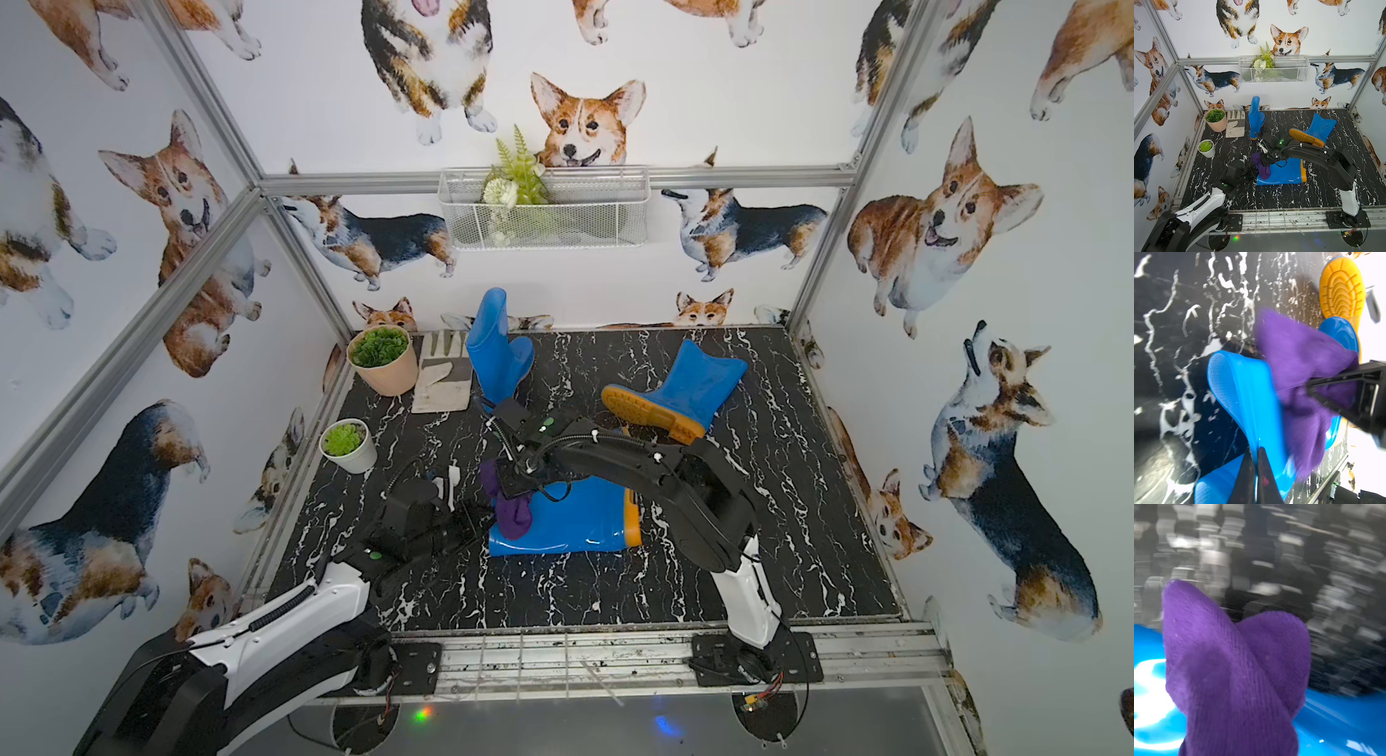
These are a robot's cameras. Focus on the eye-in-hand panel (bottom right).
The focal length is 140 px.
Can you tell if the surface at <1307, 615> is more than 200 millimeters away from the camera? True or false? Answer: false
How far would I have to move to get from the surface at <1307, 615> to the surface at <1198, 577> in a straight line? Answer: about 101 millimeters
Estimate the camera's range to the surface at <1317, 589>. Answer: about 106 millimeters
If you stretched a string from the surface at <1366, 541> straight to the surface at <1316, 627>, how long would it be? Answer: about 61 millimeters
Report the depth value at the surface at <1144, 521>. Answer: about 131 millimeters
